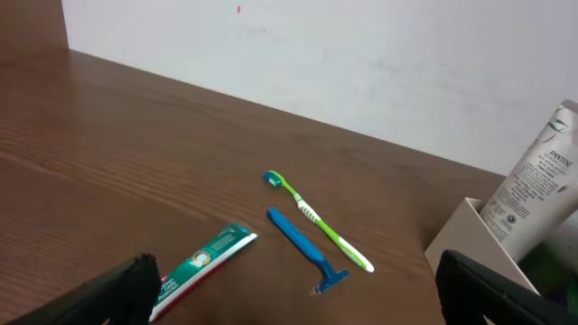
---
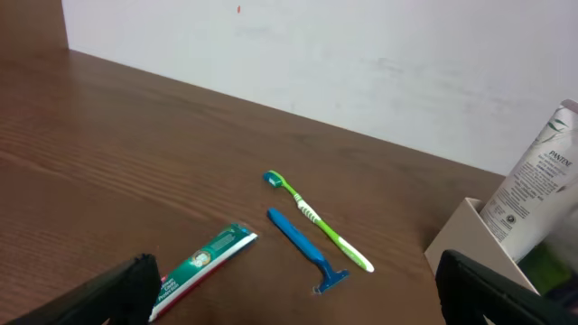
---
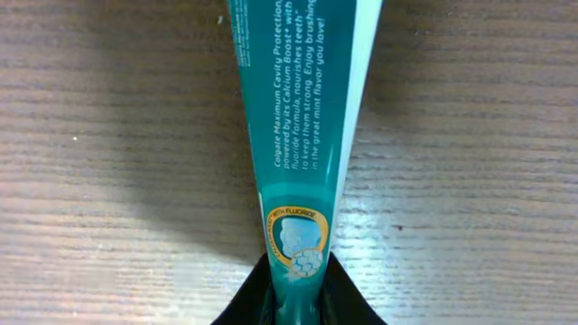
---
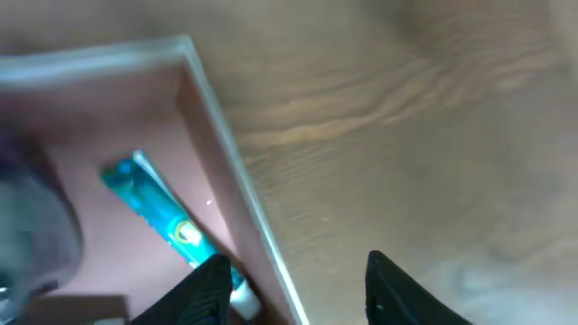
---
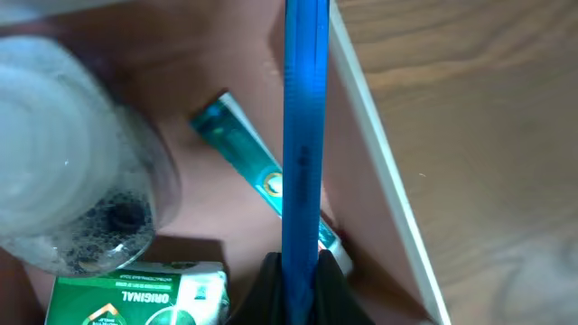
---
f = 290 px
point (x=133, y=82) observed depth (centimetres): 19
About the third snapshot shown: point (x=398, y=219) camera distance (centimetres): 9
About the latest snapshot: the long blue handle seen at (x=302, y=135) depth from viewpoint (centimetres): 7
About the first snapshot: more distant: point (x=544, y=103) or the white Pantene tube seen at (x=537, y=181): point (x=544, y=103)
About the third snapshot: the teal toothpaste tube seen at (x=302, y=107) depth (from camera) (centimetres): 5
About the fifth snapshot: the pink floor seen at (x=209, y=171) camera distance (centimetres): 20
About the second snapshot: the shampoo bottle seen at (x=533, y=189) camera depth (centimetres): 25
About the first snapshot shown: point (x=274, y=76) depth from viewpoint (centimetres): 58
